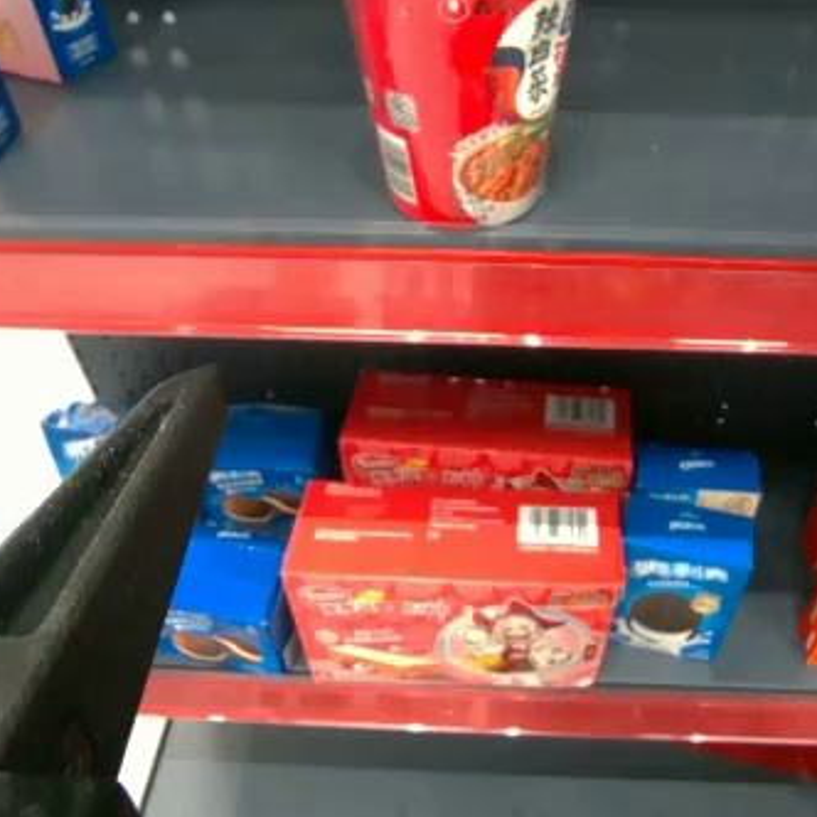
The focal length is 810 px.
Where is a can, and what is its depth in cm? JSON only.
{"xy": [458, 52], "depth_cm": 28.9}
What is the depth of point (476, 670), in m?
0.597
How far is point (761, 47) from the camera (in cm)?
46.0
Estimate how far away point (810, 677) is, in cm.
63.1
